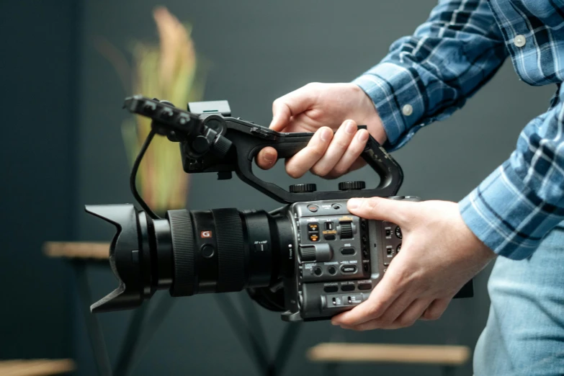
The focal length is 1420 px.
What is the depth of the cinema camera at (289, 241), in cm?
134.9
